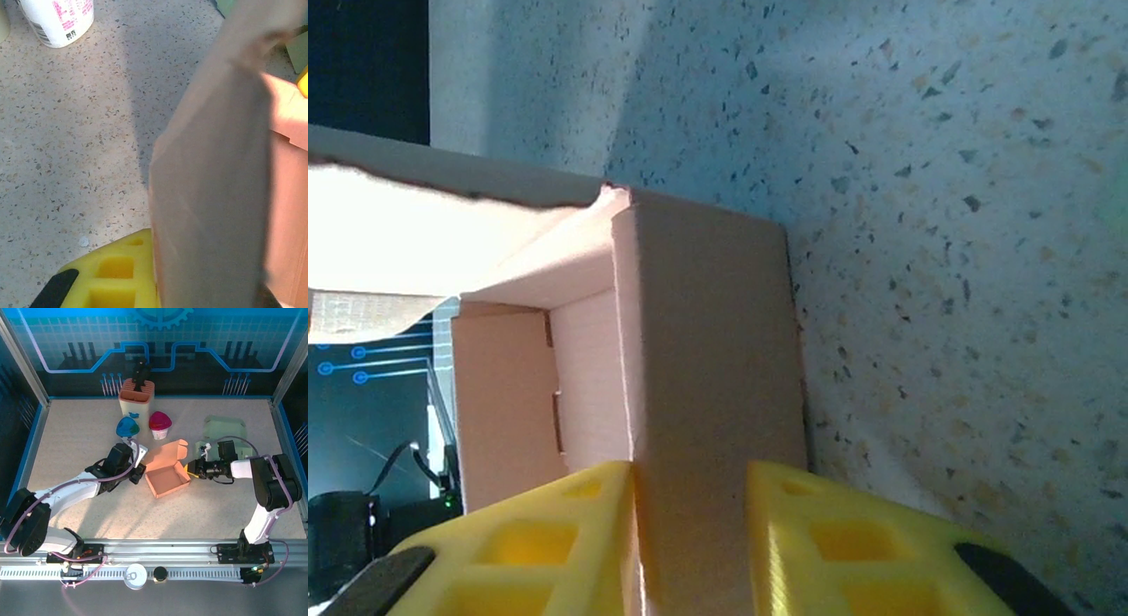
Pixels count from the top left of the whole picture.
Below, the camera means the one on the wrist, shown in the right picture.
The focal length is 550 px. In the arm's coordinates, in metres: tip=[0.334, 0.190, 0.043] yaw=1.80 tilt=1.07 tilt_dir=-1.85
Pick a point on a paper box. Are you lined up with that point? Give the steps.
Paper box: at (708, 364)
Going straight down, the gripper lands at: (689, 488)
Gap right in the image ≈ -0.005 m (measured parallel to the ground, though from here the point appears right of the landing spot)
Gap up in the image ≈ 0.020 m
Image right, in the arm's axes = (cos(yaw), sin(yaw)) = (cos(1.80), sin(1.80)) = (-0.227, 0.974)
Image up, in the arm's axes = (-sin(yaw), cos(yaw)) = (-0.974, -0.227)
Move = gap right · image right + gap up · image up = -0.005 · (-0.227, 0.974) + 0.020 · (-0.974, -0.227) = (-0.018, -0.009) m
New position = tip + move = (0.334, 0.190) + (-0.018, -0.009) = (0.316, 0.181) m
Length of the move = √((-0.018)² + (-0.009)²) = 0.02012 m
Lined up (within 0.02 m)? 0.02012 ≥ 0.02, so no
